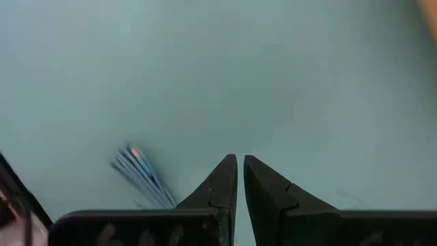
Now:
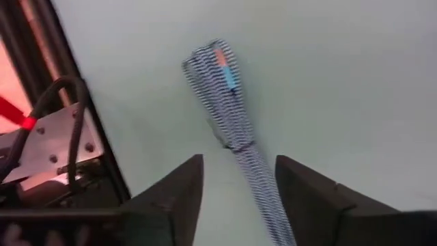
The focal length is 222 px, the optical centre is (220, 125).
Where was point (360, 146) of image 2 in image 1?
hidden
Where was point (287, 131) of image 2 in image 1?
hidden
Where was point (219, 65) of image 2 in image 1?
[137, 160]
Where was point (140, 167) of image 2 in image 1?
out of view
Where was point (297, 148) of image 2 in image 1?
hidden
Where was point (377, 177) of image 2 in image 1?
hidden
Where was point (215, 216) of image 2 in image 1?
out of view
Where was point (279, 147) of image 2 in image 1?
hidden
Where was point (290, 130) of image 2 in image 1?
hidden
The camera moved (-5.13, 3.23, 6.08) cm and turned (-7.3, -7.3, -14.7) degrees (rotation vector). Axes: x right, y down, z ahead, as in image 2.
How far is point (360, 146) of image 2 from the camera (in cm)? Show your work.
Same point in image 1: hidden, so can't triangulate
Depth by eye ≈ 17.1 cm
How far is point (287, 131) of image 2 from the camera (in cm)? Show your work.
Same point in image 1: hidden, so can't triangulate
Depth by eye ≈ 17.8 cm
